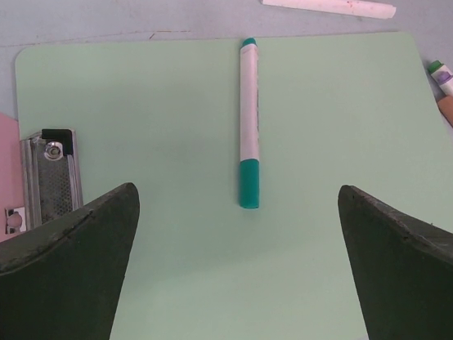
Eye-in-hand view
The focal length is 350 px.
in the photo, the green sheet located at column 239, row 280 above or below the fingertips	below
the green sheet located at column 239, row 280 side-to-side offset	0.1 centimeters to the right
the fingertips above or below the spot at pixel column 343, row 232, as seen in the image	above
